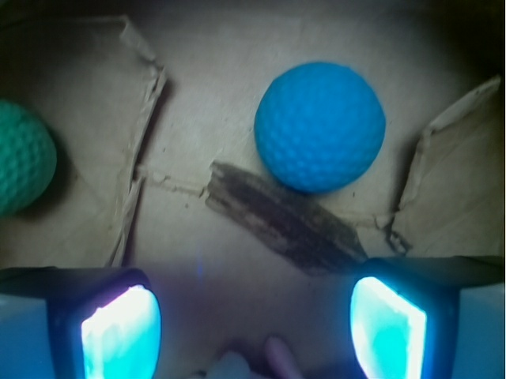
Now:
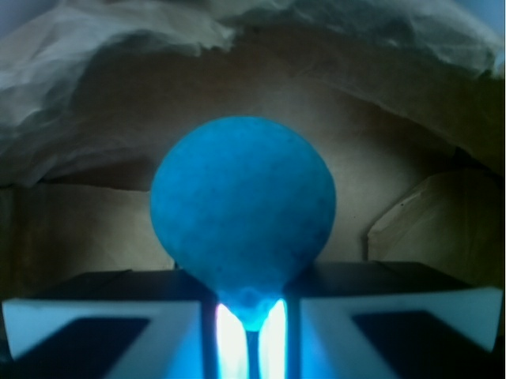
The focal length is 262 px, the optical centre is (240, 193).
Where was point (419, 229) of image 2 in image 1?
[468, 148]
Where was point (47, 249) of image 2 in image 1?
out of view
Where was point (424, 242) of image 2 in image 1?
[471, 166]
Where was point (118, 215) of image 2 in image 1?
[72, 71]
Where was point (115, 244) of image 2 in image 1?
[60, 113]
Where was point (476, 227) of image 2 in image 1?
out of view
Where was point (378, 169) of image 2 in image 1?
[428, 68]
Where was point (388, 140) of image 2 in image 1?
[442, 37]
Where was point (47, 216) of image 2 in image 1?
out of view
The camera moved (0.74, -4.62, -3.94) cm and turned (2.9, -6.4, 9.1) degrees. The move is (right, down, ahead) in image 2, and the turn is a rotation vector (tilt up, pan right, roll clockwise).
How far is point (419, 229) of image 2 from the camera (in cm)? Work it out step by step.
Match in image 1: (468, 148)
Lens distortion: too large to triangulate
Estimated depth ≈ 12.6 cm
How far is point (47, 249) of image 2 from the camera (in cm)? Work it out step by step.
Match in image 1: out of view, so can't triangulate
Estimated depth ≈ 15.5 cm
